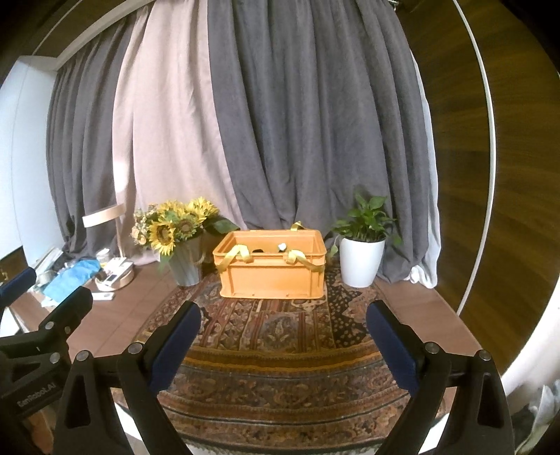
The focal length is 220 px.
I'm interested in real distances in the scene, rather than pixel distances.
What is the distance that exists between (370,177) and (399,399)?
1.911ft

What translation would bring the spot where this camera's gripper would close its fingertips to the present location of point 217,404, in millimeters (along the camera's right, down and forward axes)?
(-115, 248, 154)

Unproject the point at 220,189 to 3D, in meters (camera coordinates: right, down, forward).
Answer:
(-0.219, -0.181, 0.718)

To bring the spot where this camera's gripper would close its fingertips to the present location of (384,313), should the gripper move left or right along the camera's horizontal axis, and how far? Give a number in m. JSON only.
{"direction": "right", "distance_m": 0.046}

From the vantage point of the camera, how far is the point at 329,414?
263 mm

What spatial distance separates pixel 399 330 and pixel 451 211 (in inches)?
24.29

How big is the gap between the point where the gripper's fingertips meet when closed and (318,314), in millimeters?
428

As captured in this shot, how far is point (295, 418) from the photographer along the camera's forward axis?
0.262 meters

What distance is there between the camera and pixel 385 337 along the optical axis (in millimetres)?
81

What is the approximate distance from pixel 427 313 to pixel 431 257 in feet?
0.623

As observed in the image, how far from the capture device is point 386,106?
0.482 metres

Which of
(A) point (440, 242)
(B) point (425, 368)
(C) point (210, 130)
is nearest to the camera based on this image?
(B) point (425, 368)

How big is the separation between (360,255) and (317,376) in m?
0.348

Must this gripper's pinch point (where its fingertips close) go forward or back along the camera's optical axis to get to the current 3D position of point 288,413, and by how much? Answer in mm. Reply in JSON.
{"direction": "forward", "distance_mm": 143}

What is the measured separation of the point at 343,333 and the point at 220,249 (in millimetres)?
387

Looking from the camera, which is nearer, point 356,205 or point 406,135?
point 406,135

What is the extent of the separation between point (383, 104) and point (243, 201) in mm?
590

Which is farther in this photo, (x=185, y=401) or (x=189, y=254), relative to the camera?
(x=189, y=254)

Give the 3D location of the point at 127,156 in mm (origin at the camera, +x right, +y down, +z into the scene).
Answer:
(-614, -334, 639)

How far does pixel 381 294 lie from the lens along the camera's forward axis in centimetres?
58.0

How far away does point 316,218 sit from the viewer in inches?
27.51

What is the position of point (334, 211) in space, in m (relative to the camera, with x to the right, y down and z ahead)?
(0.190, -0.108, 0.774)

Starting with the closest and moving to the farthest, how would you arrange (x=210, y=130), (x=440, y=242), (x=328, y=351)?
(x=328, y=351), (x=440, y=242), (x=210, y=130)

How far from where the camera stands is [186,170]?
2.245 ft

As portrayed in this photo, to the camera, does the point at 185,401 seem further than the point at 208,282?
No

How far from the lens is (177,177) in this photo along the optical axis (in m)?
0.689

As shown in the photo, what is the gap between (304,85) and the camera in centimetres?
52.1
